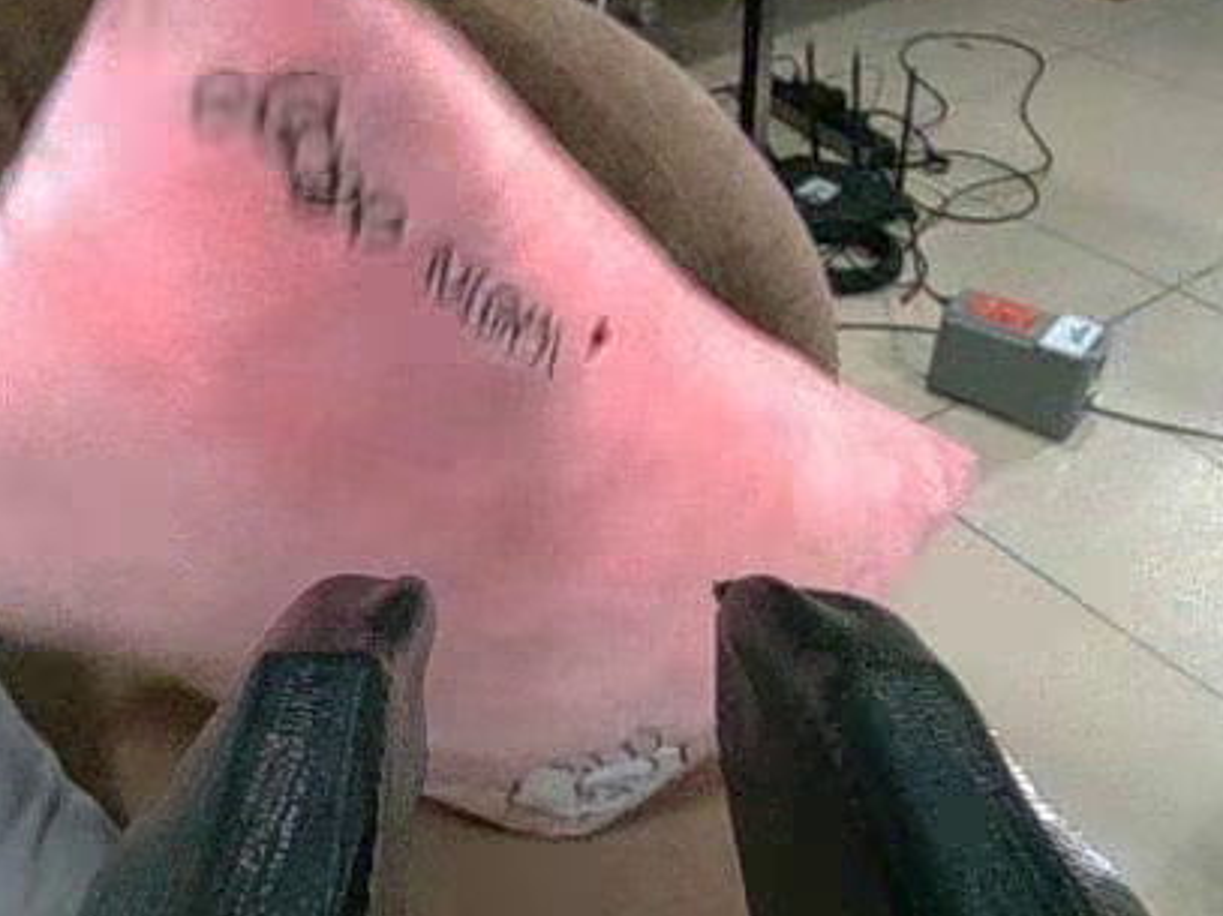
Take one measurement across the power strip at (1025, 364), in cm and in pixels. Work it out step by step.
Physical size ≈ 17.6 cm
Opposite edges: (935, 334), (1091, 386)
Size in the image = √((1091 − 935)² + (386 − 334)²) = 164 px
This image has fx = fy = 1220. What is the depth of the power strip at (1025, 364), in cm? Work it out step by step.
Depth = focal length × physical size ÷ size in the image = 1220 × 17.6 ÷ 164 = 130.9 cm
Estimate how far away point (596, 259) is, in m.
0.381
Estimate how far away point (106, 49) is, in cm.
32.6
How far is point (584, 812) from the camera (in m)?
0.544
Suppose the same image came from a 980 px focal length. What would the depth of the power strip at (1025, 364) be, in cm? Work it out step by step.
Depth = focal length × physical size ÷ size in the image = 980 × 17.6 ÷ 164 = 105.2 cm
